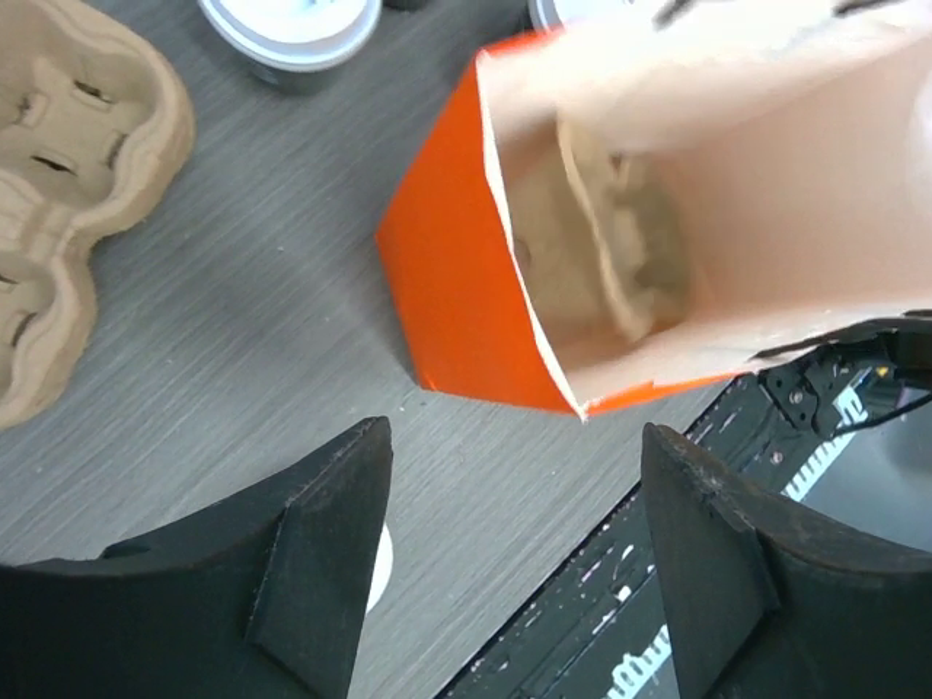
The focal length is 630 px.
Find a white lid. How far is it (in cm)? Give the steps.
Location: (299, 35)
Edges: (223, 36), (369, 36)
Size in the image = 369 - 223 = 146 px
Physical size ≈ 6.9 cm
Depth = focal length × physical size / size in the image = 630 × 6.9 / 146 = 29.8 cm
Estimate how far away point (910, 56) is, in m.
0.261
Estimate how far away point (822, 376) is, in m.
0.550
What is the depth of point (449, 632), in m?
0.455
